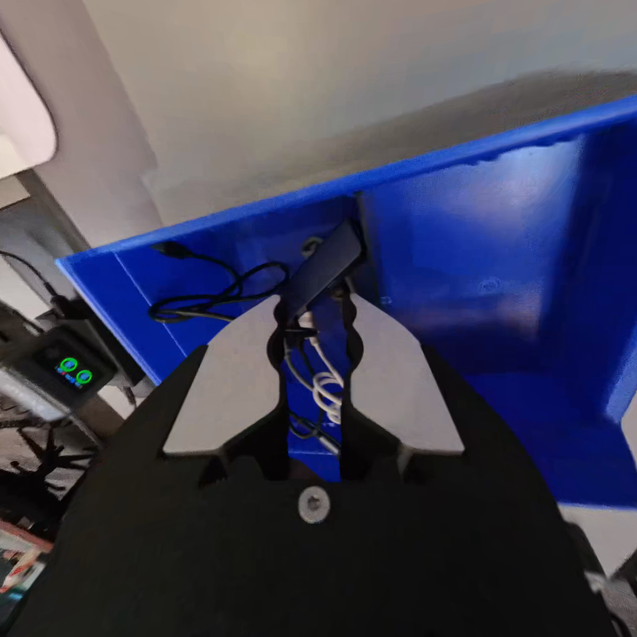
the dark hub at <324, 268> distance to camera ... 167 mm.
the blue bin at <465, 241> distance to camera ... 185 mm.
pixel <269, 284> distance to camera ... 232 mm.
